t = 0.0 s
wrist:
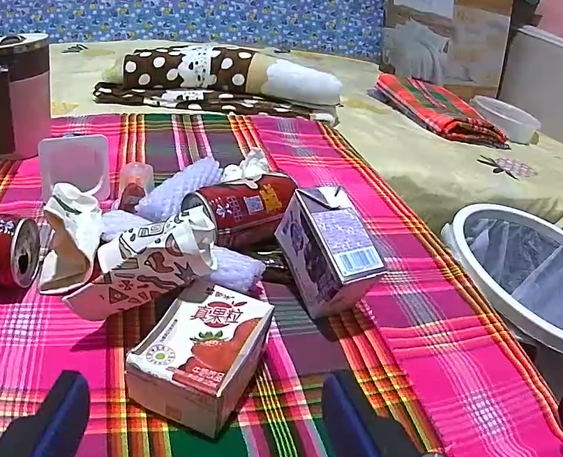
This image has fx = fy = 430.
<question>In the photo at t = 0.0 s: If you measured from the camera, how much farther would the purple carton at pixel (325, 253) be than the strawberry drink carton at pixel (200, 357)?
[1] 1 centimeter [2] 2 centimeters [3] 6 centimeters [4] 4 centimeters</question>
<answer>[3]</answer>
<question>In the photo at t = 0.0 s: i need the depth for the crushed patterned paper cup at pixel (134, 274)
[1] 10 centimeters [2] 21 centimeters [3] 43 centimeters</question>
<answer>[2]</answer>
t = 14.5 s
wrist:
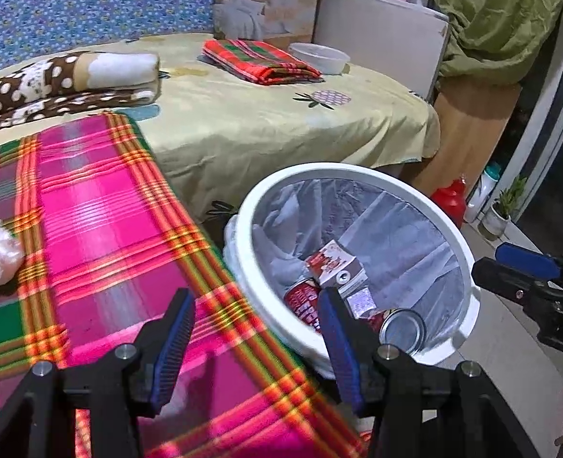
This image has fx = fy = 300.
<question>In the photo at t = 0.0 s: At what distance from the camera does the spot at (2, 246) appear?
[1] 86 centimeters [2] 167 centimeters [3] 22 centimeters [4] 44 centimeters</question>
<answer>[3]</answer>
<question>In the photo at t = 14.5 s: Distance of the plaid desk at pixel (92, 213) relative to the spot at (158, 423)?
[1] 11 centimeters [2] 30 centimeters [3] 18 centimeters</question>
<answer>[3]</answer>
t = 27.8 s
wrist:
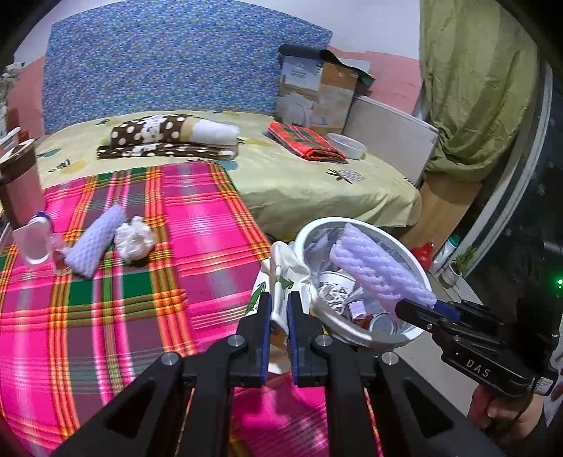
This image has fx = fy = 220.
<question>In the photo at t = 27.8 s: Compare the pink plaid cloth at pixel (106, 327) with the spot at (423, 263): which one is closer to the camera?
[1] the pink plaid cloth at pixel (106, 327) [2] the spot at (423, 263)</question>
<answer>[1]</answer>
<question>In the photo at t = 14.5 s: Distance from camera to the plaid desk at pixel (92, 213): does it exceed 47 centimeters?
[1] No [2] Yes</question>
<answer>[1]</answer>
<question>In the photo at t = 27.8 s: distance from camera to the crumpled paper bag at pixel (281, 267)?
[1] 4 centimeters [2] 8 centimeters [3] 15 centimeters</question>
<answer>[3]</answer>
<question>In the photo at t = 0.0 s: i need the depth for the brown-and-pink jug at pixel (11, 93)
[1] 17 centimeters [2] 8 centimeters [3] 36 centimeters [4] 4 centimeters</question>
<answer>[3]</answer>
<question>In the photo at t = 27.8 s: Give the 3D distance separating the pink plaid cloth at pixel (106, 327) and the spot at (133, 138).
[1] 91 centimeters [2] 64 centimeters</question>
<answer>[2]</answer>
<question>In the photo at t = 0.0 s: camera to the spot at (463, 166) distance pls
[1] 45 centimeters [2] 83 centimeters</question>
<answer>[2]</answer>
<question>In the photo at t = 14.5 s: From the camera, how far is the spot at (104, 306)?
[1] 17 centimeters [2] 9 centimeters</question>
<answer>[1]</answer>
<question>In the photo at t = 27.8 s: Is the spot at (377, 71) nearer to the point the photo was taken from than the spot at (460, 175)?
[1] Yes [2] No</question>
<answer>[2]</answer>
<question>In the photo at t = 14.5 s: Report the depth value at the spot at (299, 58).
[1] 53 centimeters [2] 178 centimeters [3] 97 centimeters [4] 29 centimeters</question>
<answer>[3]</answer>
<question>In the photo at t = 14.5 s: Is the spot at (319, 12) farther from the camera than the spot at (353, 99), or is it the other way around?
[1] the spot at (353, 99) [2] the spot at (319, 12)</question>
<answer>[2]</answer>
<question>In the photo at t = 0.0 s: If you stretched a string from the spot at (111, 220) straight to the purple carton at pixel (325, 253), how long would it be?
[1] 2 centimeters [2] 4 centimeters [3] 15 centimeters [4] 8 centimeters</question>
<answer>[3]</answer>
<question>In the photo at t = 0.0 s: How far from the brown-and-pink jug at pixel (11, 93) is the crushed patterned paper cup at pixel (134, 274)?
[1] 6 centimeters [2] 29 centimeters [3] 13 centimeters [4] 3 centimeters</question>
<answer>[2]</answer>
